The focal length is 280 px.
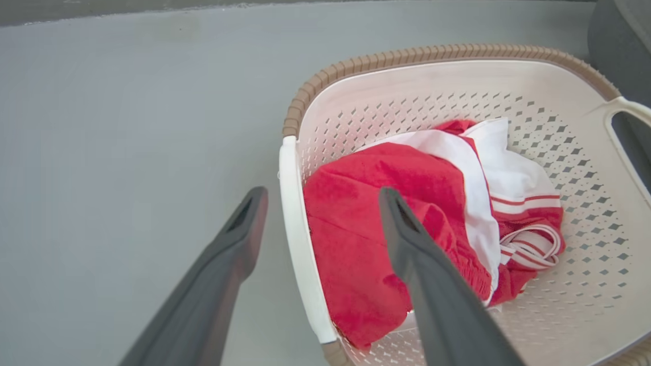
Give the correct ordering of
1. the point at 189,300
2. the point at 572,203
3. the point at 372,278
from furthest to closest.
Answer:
the point at 572,203, the point at 372,278, the point at 189,300

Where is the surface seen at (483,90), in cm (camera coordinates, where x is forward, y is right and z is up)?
(26.5, 15.0, 8.8)

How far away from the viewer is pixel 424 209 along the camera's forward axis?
210 millimetres

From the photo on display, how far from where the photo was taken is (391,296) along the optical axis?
0.19 metres

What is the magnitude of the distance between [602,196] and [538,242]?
6.6 centimetres

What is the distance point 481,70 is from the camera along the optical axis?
0.24 m

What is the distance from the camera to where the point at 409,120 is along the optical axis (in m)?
0.27

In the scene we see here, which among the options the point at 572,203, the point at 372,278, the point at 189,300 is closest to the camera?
the point at 189,300

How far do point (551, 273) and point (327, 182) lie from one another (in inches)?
9.39

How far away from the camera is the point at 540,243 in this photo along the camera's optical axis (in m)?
0.27

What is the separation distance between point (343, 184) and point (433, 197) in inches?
3.15

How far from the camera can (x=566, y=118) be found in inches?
10.21

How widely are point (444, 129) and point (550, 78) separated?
0.10 meters

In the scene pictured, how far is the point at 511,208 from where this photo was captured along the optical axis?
27.4 cm

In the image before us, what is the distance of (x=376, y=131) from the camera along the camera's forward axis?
0.27 meters

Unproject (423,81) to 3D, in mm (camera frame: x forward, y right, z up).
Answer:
(234, 82, 85)

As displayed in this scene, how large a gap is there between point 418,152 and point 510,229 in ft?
0.43

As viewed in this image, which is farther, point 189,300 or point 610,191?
point 610,191

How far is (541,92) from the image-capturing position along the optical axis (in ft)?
0.86

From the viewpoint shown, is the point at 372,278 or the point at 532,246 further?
the point at 532,246

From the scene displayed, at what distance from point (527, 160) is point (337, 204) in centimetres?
22.9

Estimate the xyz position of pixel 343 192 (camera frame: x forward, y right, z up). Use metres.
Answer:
(0.219, 0.014, -0.007)

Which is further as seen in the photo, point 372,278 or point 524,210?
point 524,210
